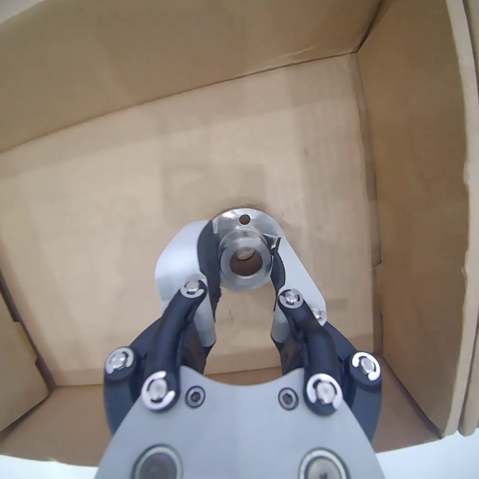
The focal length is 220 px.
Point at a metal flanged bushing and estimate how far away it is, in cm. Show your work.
Pixel: (247, 234)
Edges: (245, 208), (256, 288)
Size in pixels = √((256 - 245)² + (288 - 208)²) = 81 px
Real size ≈ 4.9 cm
Depth = focal length × real size / size in pixels = 220 × 4.9 / 81 = 13.3 cm
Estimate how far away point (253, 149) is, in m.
0.136
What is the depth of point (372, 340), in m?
0.158
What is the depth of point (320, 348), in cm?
7.1
